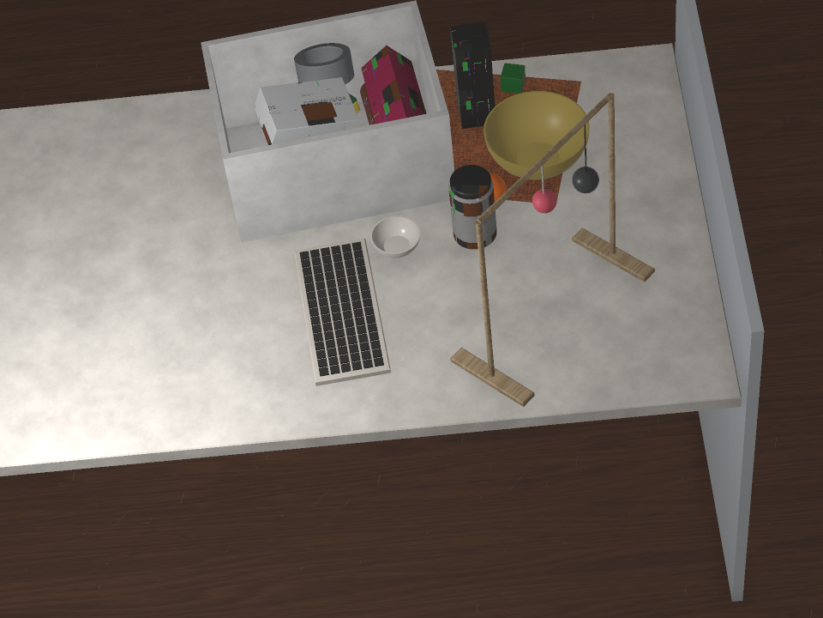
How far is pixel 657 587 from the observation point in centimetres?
398.6

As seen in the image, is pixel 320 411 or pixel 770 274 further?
pixel 770 274

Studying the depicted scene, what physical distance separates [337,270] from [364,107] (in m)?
0.361

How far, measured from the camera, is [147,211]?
12.583 ft

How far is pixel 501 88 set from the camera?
3945 mm

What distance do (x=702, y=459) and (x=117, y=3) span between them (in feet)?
6.407

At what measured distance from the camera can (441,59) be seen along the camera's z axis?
4.935m

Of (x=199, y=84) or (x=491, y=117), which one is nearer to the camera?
(x=491, y=117)

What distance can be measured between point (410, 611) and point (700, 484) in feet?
2.080

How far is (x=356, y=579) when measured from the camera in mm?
4052

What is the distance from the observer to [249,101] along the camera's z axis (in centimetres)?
390.6

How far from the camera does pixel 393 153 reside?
144.40 inches

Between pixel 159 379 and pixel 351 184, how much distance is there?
49.1 centimetres

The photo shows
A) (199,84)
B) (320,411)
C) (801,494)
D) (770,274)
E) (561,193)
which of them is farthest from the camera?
(199,84)

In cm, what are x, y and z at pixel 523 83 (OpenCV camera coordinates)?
(21.2, -42.7, 394.9)

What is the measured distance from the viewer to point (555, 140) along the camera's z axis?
385.2 cm

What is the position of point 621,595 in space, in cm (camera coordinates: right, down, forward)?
(40.1, 54.7, 398.2)
